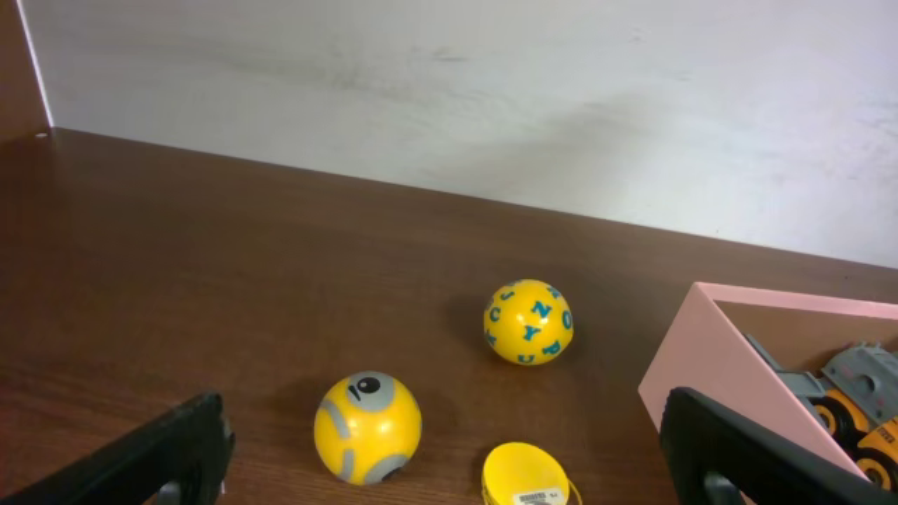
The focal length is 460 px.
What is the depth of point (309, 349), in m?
0.33
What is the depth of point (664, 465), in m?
0.29
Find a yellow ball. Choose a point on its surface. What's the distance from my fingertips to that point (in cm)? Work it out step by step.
Where the fingertips would meet: at (446, 414), depth ≈ 9.5 cm
Yellow ball: at (369, 414), depth ≈ 22.7 cm
Forward = object depth − fingertip depth = 22.7 − 9.5 = 13.2 cm
Right of the fingertips ≈ -4.0 cm
Down from the fingertips ≈ 4.7 cm
Total distance = √(forward² + right² + down²) = √(13.2² + (-4.0)² + 4.7²) = 14.6 cm
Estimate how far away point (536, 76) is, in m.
0.55
